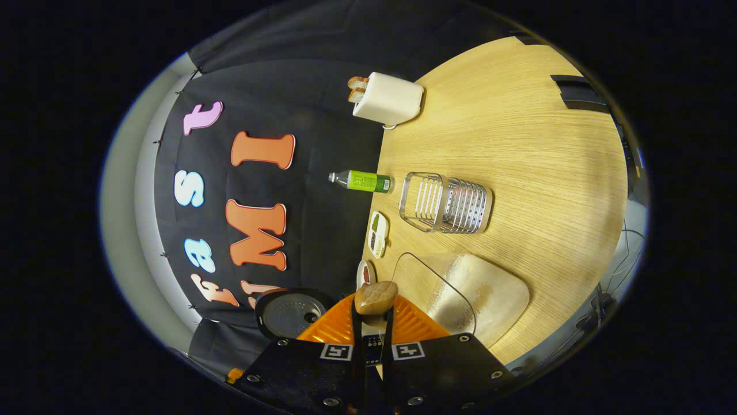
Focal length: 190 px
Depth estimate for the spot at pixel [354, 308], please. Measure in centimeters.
roughly 11.1 cm
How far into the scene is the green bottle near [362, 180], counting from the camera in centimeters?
roughly 54.9 cm
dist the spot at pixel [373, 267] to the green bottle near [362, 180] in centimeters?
roughly 42.2 cm
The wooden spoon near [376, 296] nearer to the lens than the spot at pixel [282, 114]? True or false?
true
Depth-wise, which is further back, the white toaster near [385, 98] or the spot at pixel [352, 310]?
the white toaster near [385, 98]
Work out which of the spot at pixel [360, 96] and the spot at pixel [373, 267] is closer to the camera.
the spot at pixel [360, 96]
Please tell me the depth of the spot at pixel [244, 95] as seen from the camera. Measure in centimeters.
roughly 54.9 cm
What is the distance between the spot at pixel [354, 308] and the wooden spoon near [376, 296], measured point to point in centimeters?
roughly 1.9 cm
